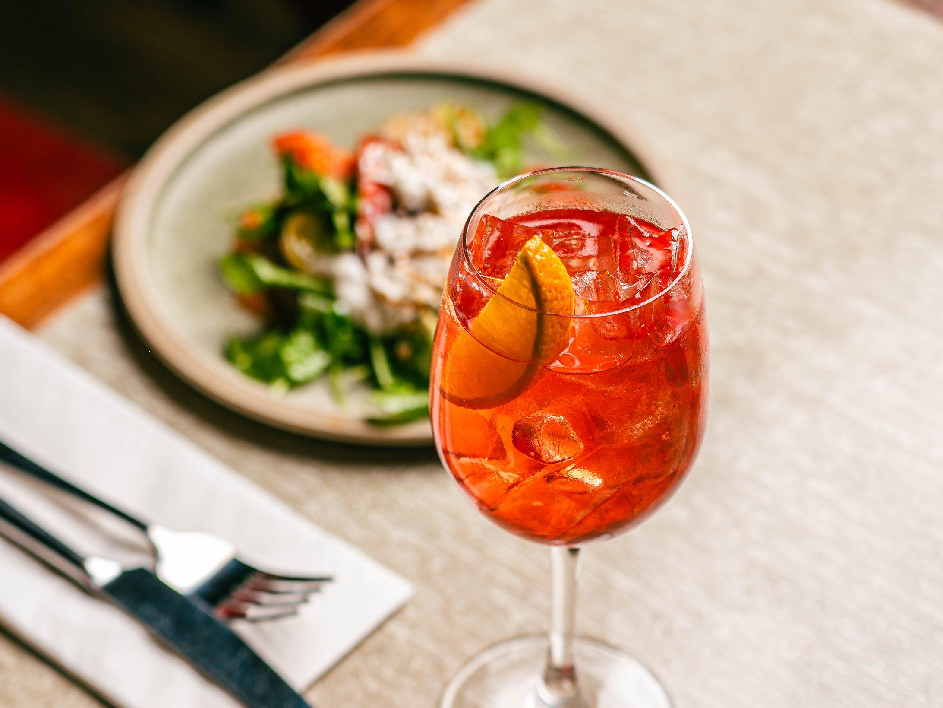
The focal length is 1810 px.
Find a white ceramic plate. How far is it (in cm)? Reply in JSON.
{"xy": [249, 174], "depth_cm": 76.6}
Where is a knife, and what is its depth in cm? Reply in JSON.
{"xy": [104, 582], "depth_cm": 60.6}
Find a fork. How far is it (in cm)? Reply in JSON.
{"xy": [168, 547], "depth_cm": 61.8}
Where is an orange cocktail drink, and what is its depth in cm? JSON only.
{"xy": [567, 461], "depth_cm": 50.4}
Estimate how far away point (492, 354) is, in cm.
49.3
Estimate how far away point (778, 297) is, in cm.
69.6
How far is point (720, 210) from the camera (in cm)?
73.3
